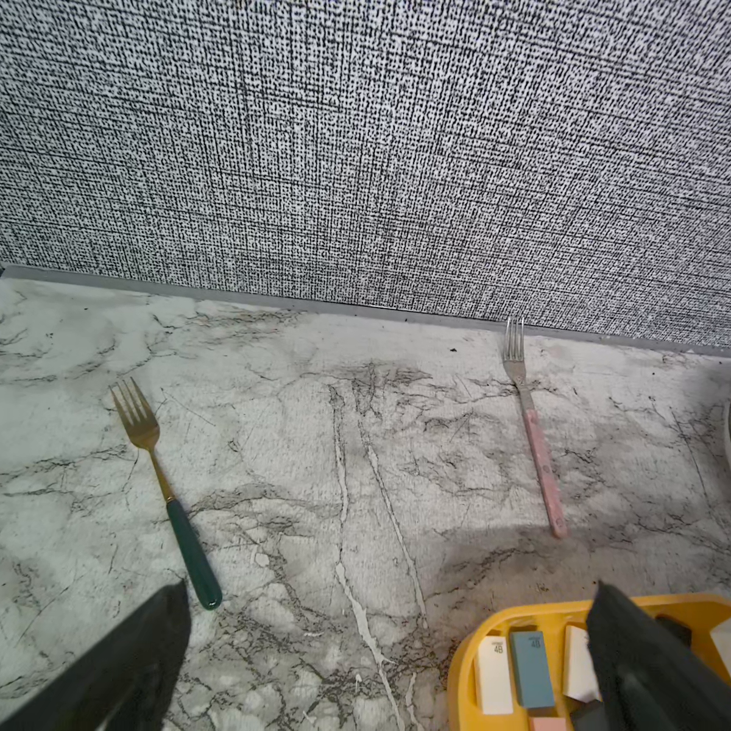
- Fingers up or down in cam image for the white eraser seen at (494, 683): down
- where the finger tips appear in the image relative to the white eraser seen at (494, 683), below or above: above
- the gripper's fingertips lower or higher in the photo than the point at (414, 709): higher
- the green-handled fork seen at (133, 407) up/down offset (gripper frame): down by 9.6 centimetres
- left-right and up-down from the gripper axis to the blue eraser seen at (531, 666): right by 10.8 centimetres, down by 21.9 centimetres
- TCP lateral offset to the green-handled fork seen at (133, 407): left by 21.2 centimetres
